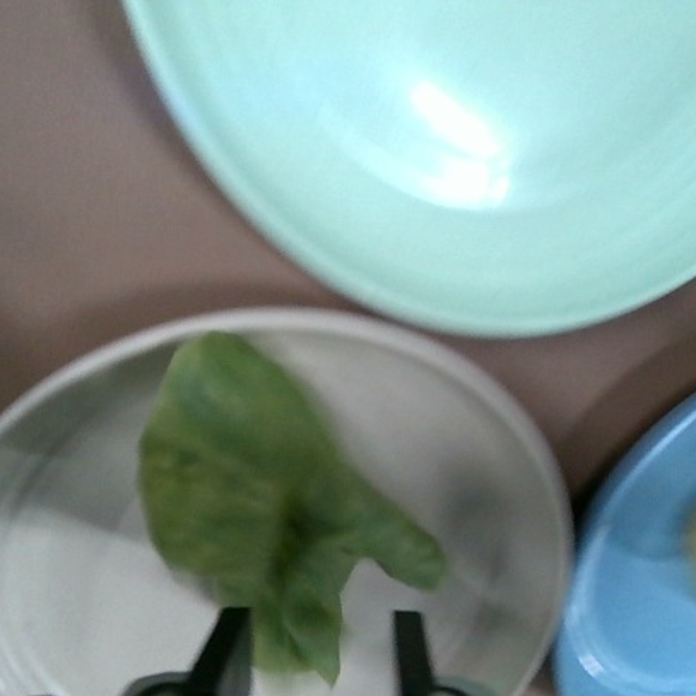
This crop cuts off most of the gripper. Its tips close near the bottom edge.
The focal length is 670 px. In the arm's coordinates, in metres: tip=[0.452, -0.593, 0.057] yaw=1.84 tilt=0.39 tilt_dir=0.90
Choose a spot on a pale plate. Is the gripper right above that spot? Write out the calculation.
Pale plate: pixel (14, 566)
Spot straight below the gripper: (300, 589)
Offset right in the image: about -0.078 m
Offset up in the image: about 0.012 m
Image right, in the arm's axes = (cos(yaw), sin(yaw)) = (cos(1.84), sin(1.84)) = (-0.266, 0.964)
Image up, in the arm's axes = (-sin(yaw), cos(yaw)) = (-0.964, -0.266)
Move = offset right * image right + offset up * image up = -0.078 * (-0.266, 0.964) + 0.012 * (-0.964, -0.266) = (0.009, -0.078) m
Target = tip + move = (0.452, -0.593) + (0.009, -0.078) = (0.461, -0.671) m
Distance to move = sqrt(0.009^2 + (-0.078)^2) = 0.079 m
Lined up (within 0.02 m)? 0.079 >= 0.02, so no
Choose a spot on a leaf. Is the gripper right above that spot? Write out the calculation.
Leaf: pixel (259, 503)
Spot straight below the gripper: (300, 589)
Offset right in the image: about -0.009 m
Offset up in the image: about 0.030 m
Image right, in the arm's axes = (cos(yaw), sin(yaw)) = (cos(1.84), sin(1.84)) = (-0.266, 0.964)
Image up, in the arm's axes = (-sin(yaw), cos(yaw)) = (-0.964, -0.266)
Move = offset right * image right + offset up * image up = -0.009 * (-0.266, 0.964) + 0.030 * (-0.964, -0.266) = (-0.027, -0.017) m
Target = tip + move = (0.452, -0.593) + (-0.027, -0.017) = (0.425, -0.610) m
Distance to move = sqrt((-0.027)^2 + (-0.017)^2) = 0.032 m
Lined up (within 0.02 m)? 0.032 >= 0.02, so no
